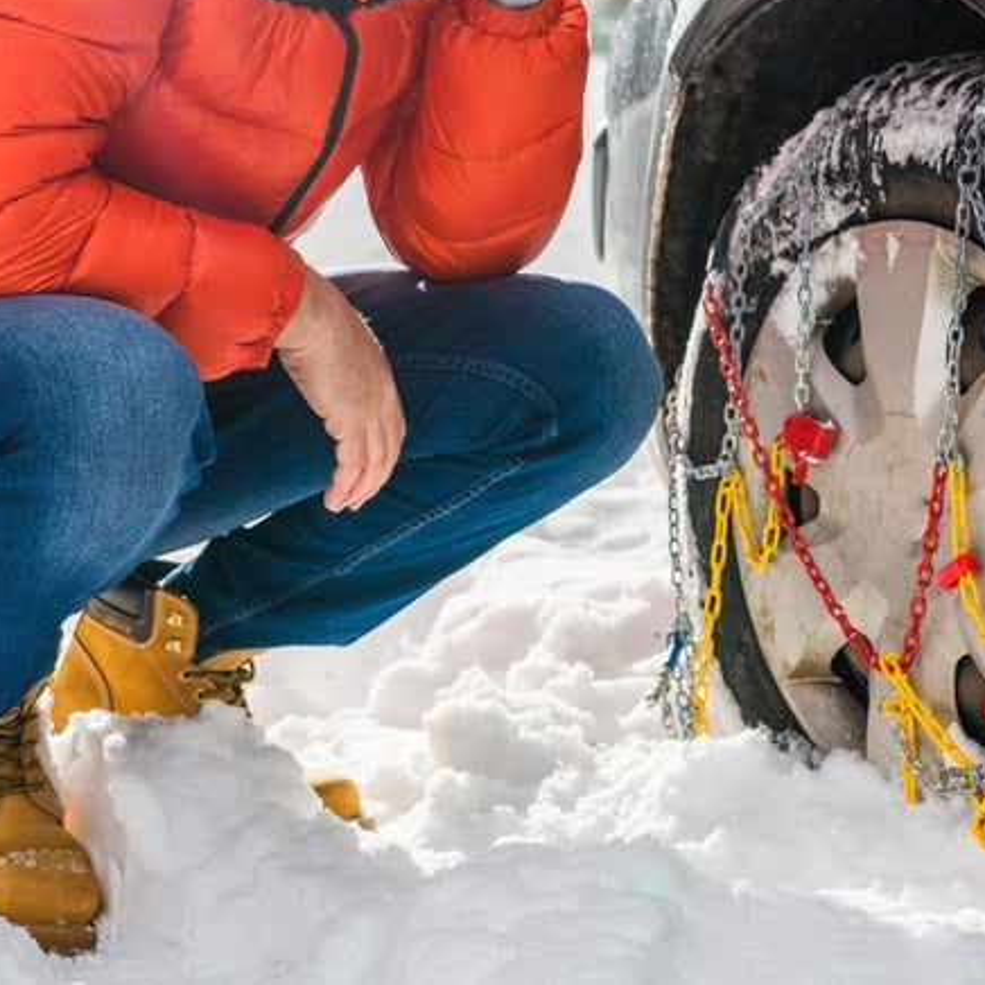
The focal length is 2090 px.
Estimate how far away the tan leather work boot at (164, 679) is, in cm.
227.3
